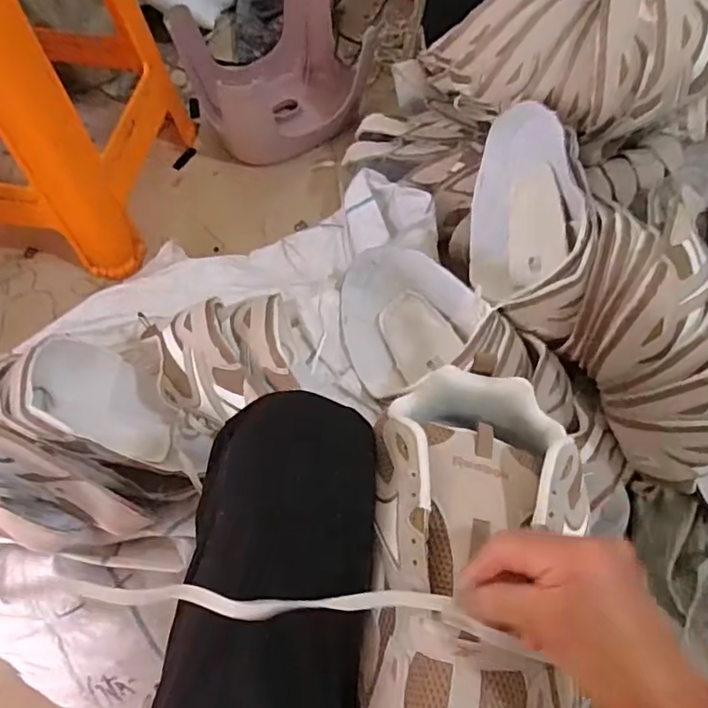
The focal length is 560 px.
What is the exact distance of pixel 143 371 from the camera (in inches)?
27.63

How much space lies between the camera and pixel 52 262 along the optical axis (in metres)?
0.924

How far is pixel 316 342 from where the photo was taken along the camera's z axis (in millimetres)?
788

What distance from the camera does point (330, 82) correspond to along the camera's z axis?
110.1cm

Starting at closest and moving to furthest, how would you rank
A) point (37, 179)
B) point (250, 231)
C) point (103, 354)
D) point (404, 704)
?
1. point (404, 704)
2. point (103, 354)
3. point (37, 179)
4. point (250, 231)

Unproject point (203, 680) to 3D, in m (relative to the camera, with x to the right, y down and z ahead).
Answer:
(-0.079, 0.172, 0.283)

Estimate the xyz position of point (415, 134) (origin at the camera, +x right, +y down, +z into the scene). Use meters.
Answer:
(0.091, -0.325, 0.875)

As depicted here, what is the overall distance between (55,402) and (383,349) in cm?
42.3

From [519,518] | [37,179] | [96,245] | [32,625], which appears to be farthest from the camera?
[96,245]

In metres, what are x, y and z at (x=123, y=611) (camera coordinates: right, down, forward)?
(-0.240, 0.268, 0.561)

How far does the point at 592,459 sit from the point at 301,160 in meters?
0.697

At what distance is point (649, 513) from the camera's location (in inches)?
27.40

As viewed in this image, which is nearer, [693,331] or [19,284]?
[693,331]

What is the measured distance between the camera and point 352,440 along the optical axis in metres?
0.358

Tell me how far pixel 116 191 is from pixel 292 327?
350 mm

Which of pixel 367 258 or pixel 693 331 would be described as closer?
pixel 693 331

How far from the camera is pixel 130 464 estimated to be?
1.829 ft

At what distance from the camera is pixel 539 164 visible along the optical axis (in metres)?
0.714

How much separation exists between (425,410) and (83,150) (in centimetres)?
63.5

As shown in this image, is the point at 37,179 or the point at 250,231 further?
the point at 250,231

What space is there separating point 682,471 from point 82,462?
607 mm

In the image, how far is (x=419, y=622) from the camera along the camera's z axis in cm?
31.3

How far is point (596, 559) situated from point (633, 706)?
59 mm
